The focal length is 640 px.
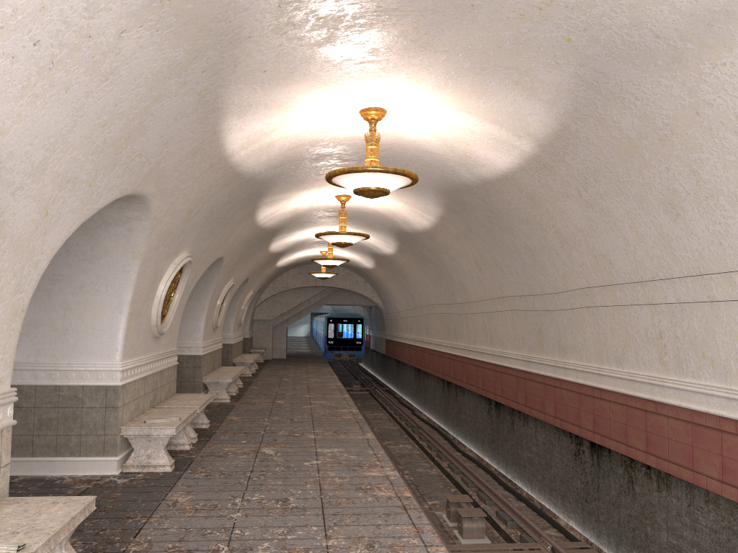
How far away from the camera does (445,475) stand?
39.3 ft

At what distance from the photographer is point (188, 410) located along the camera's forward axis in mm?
8467

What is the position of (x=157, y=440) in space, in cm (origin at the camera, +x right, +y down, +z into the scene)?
(-239, 185, 723)

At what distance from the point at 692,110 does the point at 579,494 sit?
18.5 feet

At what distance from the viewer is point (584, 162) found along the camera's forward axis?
6.13 metres

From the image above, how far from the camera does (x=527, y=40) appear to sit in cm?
484

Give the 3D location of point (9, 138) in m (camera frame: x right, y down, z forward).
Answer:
(-1.92, -0.73, 3.40)

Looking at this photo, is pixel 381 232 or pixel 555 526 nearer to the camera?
pixel 555 526

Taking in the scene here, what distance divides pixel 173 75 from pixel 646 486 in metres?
6.12

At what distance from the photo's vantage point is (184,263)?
339 inches

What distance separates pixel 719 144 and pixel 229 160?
4776mm

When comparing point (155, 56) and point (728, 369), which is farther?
point (728, 369)

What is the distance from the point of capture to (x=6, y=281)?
4090mm

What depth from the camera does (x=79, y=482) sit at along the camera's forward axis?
21.9 ft

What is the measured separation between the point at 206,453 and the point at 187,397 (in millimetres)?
1842

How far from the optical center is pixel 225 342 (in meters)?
19.0

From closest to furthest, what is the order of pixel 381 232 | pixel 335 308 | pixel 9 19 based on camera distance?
pixel 9 19, pixel 381 232, pixel 335 308

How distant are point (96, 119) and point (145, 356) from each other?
15.5 ft

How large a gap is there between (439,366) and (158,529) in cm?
1177

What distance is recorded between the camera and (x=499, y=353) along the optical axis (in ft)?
37.7

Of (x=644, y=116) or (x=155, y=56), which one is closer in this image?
(x=155, y=56)

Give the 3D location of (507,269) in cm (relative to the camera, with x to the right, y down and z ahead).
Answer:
(219, -11, 1013)

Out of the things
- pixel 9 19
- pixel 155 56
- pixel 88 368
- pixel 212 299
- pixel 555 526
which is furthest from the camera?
pixel 212 299
